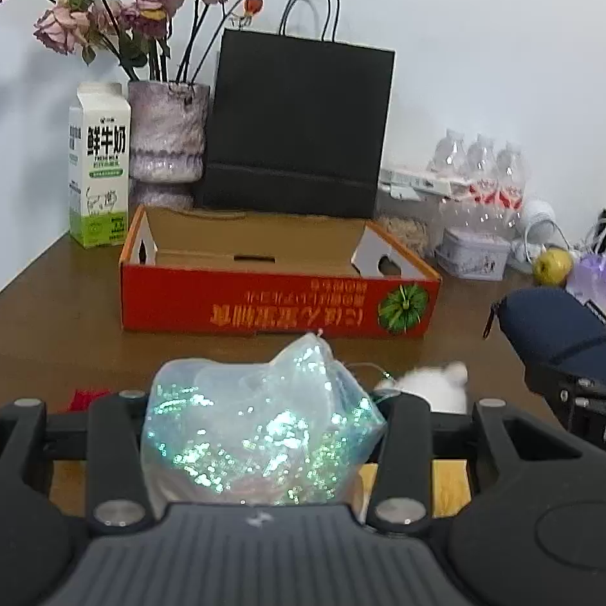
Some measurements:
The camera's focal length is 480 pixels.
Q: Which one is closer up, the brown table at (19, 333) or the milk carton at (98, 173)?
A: the brown table
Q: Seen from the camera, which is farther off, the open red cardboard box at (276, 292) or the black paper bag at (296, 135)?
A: the black paper bag
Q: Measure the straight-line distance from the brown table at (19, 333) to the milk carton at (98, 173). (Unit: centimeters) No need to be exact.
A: approx. 29 centimeters
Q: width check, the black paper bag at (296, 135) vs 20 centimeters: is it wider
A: yep
